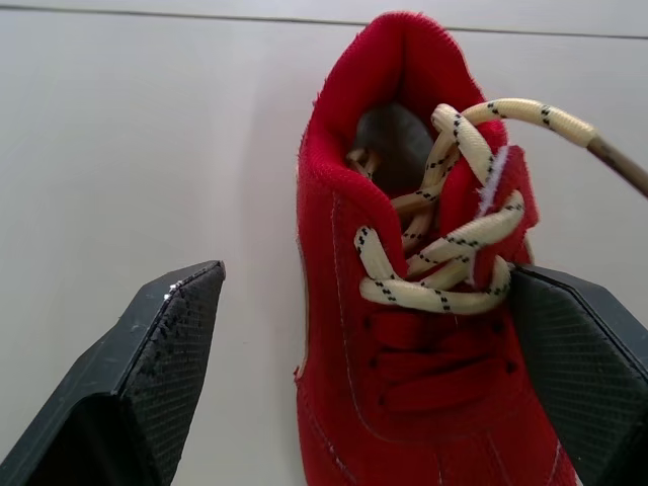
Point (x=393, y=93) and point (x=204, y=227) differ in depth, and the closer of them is point (x=393, y=93).
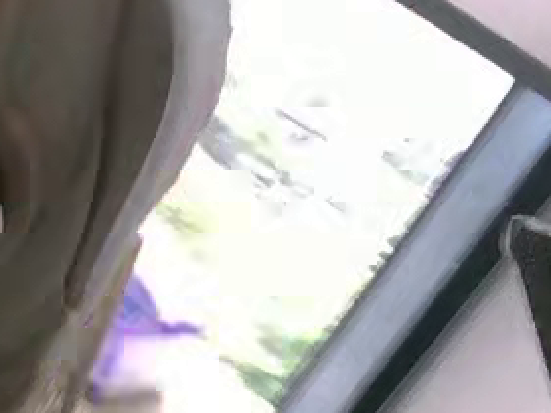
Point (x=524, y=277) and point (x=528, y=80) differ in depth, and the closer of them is point (x=524, y=277).
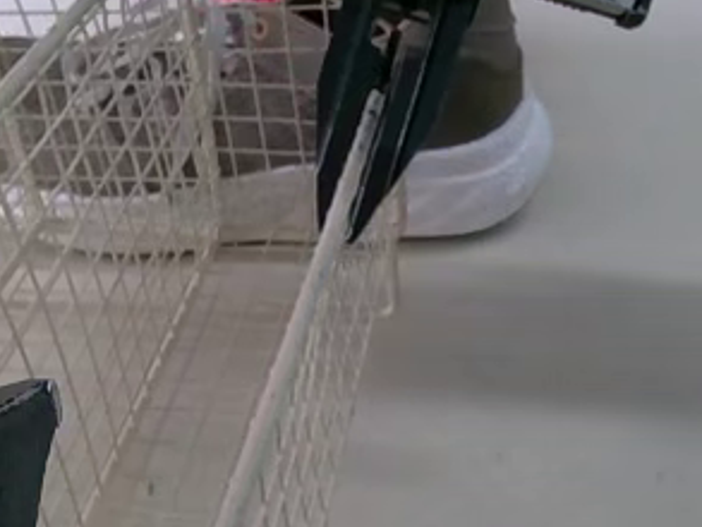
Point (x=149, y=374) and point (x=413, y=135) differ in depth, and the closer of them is point (x=413, y=135).
